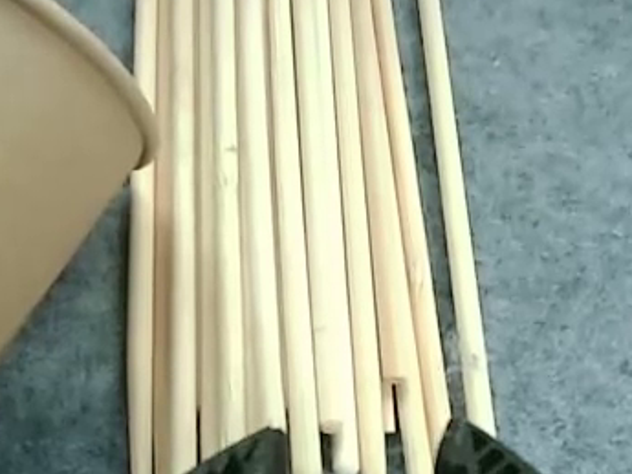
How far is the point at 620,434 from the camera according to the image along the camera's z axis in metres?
0.188

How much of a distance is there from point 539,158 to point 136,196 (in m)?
0.103

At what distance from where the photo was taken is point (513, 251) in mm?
203

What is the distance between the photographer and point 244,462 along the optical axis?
120mm

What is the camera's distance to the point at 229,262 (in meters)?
0.187

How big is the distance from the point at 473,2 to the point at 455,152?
53 mm

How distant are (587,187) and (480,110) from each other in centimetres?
3.4

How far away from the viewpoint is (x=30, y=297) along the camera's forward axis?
0.152 meters

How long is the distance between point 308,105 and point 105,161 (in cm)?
6.7

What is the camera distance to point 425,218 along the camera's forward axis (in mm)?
202

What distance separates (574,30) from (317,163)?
0.296 ft

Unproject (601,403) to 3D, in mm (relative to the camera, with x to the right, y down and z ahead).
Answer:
(67, 39, 191)

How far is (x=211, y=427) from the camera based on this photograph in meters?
0.172

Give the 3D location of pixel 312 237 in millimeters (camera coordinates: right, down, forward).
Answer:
(-1, 0, 192)

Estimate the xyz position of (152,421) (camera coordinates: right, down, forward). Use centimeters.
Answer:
(-3.4, 3.9, 17.3)

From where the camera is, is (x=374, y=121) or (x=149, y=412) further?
(x=374, y=121)

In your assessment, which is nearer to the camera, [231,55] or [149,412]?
[149,412]

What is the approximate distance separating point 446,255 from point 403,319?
0.92 inches

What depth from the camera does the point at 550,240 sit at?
0.206 meters

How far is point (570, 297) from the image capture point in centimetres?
20.0
